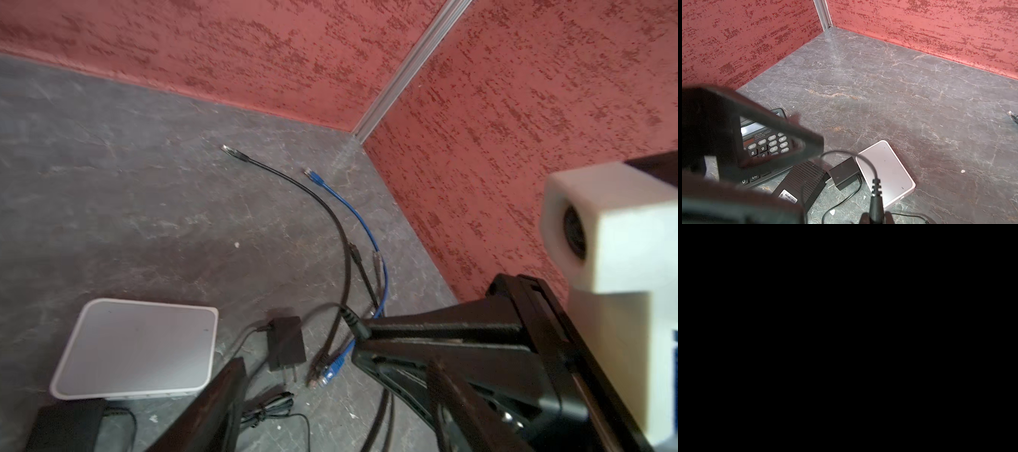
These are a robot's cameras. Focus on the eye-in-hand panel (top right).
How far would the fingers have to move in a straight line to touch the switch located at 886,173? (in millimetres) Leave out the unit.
190
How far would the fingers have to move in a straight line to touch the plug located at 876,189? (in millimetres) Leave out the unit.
18
